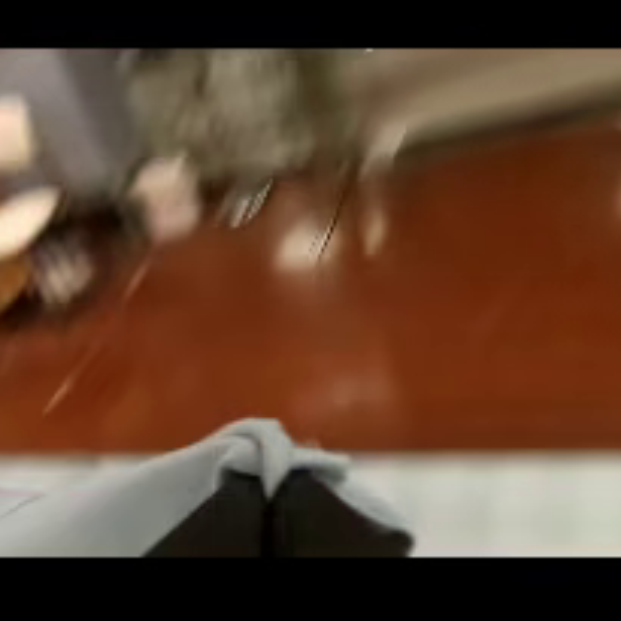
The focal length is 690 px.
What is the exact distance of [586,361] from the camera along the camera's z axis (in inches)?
33.43

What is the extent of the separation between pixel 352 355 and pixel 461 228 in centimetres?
31.9

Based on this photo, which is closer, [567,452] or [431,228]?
[567,452]

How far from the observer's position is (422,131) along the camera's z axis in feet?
4.547

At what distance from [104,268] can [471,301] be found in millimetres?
773

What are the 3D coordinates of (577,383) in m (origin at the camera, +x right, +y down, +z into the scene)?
(0.308, 0.085, 0.827)

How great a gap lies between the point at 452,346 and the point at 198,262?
22.83 inches

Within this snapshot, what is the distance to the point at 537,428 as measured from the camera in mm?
789

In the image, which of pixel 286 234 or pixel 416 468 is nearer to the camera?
pixel 416 468

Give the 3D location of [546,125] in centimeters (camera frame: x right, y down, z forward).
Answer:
(43.2, -33.9, 132.9)

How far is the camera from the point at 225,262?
4.251 feet

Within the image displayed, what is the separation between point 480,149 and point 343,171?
0.874 ft

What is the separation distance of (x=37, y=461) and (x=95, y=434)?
0.299 ft

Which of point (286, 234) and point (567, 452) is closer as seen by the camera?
point (567, 452)

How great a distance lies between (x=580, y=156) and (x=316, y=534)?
120.8 cm

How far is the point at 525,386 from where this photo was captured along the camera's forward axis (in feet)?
2.764

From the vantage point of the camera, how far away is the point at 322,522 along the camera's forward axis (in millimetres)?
146

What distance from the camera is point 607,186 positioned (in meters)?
1.126

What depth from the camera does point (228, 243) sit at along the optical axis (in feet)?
4.415

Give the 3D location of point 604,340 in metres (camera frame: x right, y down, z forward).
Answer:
(0.356, 0.038, 0.871)

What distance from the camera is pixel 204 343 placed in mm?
1102
